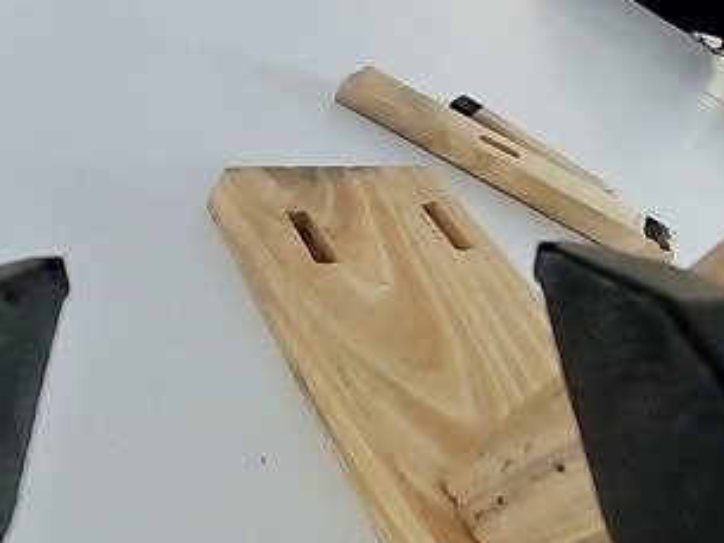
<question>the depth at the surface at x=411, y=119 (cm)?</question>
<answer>46.2 cm</answer>
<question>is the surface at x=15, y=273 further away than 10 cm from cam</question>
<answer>No</answer>
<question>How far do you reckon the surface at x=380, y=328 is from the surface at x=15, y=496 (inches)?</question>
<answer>8.5 in</answer>
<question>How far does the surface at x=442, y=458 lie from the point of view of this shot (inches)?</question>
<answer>10.0 in</answer>
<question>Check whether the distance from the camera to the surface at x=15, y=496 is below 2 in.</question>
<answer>No</answer>
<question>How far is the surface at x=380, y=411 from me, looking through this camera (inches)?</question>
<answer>10.3 in</answer>
